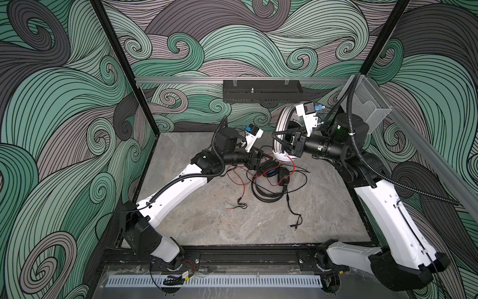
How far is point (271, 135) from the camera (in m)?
0.56
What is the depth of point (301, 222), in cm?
85.0
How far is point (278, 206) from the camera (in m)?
0.91
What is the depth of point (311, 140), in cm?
49.3
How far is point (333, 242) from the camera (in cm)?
65.6
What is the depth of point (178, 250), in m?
0.64
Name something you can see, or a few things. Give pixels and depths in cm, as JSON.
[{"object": "black base rail", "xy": [273, 256], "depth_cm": 76.6}]
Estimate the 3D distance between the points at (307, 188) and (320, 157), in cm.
25.0
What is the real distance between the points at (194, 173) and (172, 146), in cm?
73.8
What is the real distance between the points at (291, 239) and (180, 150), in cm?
80.4
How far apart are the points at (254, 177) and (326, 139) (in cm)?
55.2
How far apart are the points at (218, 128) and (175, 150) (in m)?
0.70
